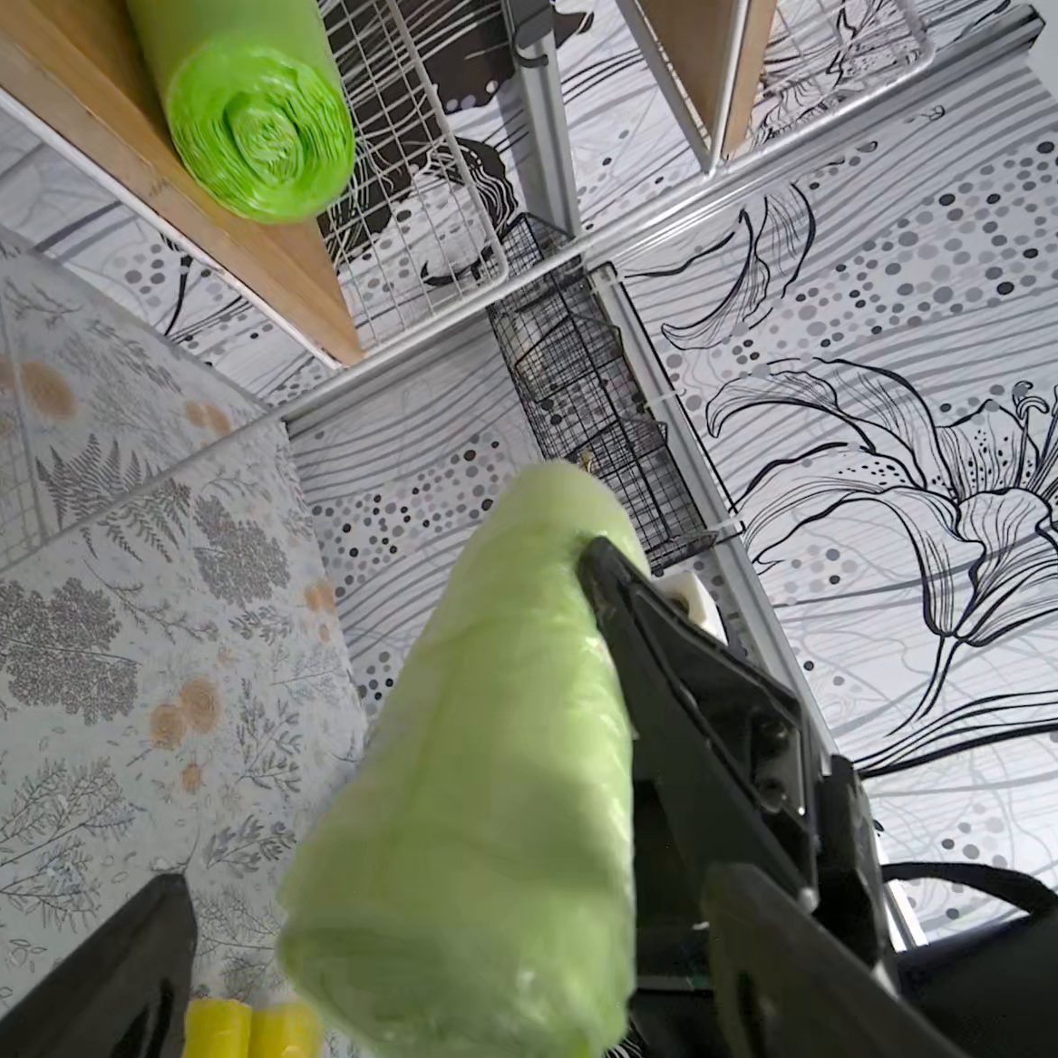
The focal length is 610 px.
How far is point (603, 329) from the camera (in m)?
0.698
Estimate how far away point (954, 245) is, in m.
0.661
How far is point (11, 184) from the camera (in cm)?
45.3
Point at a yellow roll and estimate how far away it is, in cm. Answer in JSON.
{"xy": [218, 1022], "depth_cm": 32.3}
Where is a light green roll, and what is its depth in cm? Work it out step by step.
Pixel: (243, 70)
Endpoints: (169, 124), (337, 70)
Apparent size = √((337 − 169)² + (124 − 70)²) = 176 px
Real size ≈ 4.4 cm
Depth = focal length × real size ÷ apparent size = 610 × 4.4 ÷ 176 = 15.2 cm
